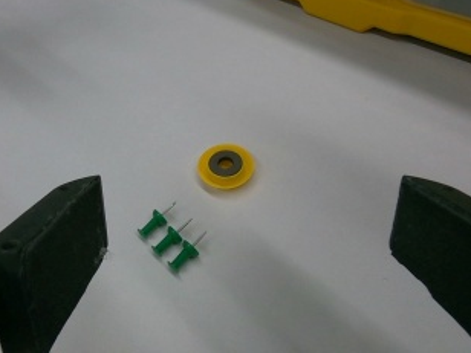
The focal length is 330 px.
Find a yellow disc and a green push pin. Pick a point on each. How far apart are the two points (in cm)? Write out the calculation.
Yellow disc: pixel (227, 162), depth ≈ 17.5 cm
Green push pin: pixel (156, 222), depth ≈ 15.7 cm
Difference in the image plane ≈ 4.4 cm
Depth difference = 17.5 − 15.7 = 1.8 cm
Straight-line distance = √(difference in the image plane² + depth difference²) = √(4.4² + 1.8²) = 4.8 cm
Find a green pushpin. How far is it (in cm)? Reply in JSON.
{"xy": [188, 254], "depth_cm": 14.7}
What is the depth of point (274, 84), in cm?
21.8
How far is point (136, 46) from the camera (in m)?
0.259
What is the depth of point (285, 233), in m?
0.152
